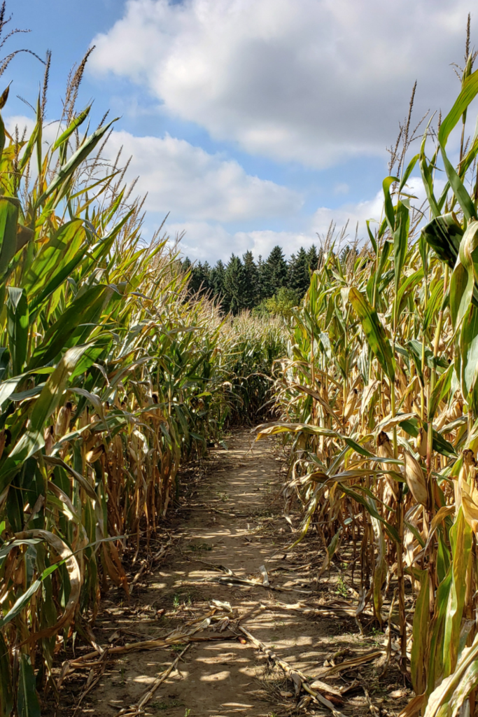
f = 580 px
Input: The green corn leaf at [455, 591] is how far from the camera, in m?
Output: Roughly 2.123 metres
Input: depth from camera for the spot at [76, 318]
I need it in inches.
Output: Roughly 85.9 inches
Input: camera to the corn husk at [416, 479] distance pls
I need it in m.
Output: Roughly 2.211 metres
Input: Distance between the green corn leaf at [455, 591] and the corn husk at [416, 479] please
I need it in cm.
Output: Roughly 42.0 centimetres
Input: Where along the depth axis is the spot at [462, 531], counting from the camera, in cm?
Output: Roughly 212.5 centimetres
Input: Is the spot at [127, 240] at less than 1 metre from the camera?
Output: No
